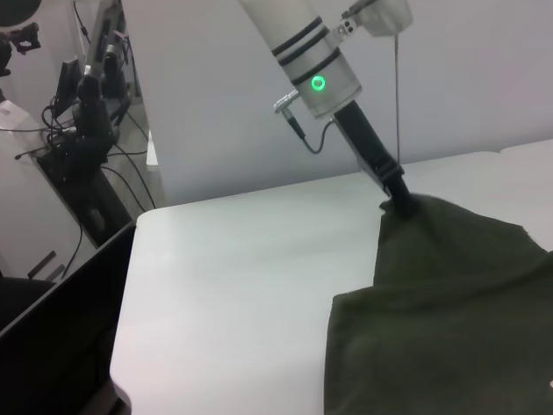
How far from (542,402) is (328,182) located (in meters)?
0.52

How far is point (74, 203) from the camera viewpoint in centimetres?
187.7

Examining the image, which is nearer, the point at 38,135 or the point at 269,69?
the point at 269,69

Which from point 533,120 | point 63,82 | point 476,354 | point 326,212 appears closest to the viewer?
point 476,354

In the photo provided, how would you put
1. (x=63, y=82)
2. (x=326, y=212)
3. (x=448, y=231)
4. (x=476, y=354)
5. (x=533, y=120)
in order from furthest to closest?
(x=63, y=82), (x=533, y=120), (x=326, y=212), (x=448, y=231), (x=476, y=354)

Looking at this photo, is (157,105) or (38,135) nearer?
(157,105)

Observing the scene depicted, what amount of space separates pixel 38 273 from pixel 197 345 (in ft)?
5.11

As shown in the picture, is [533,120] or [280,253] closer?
[280,253]

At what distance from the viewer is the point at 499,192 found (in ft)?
2.46

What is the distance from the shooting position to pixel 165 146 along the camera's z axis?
85.6 cm

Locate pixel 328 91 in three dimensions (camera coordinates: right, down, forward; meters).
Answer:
(0.055, -0.121, 0.557)

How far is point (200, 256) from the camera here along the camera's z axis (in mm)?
692

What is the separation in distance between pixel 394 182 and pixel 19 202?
1529 millimetres

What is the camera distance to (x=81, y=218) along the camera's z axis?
1.90 meters

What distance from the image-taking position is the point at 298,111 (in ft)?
2.81

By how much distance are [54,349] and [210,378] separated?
29.1 centimetres

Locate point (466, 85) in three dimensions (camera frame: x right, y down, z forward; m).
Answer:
(0.308, -0.197, 0.867)

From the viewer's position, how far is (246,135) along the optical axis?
862mm

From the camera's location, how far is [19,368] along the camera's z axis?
617 mm

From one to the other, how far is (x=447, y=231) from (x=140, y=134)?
6.104ft

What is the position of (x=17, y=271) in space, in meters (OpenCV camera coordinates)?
(-0.886, 0.218, 1.843)

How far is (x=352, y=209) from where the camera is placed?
761mm

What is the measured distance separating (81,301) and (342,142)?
469 millimetres
